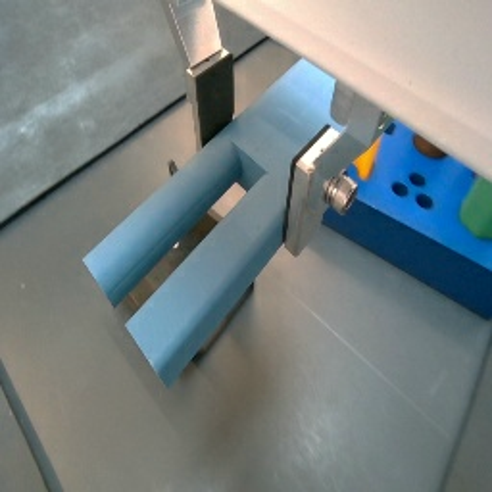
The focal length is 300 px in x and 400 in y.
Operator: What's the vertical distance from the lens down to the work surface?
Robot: ~28.7 cm.
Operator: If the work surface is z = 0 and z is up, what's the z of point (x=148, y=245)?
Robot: ~18.8 cm.
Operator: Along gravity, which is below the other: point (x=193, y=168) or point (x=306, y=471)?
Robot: Point (x=306, y=471).
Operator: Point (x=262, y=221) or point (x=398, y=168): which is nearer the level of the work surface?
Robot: Point (x=398, y=168).
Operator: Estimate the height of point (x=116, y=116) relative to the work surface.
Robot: ~2.6 cm.
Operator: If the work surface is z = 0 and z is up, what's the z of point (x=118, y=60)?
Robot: ~6.4 cm.
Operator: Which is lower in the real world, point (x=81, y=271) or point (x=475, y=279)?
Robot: Point (x=81, y=271).
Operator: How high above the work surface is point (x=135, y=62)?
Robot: ~5.5 cm.
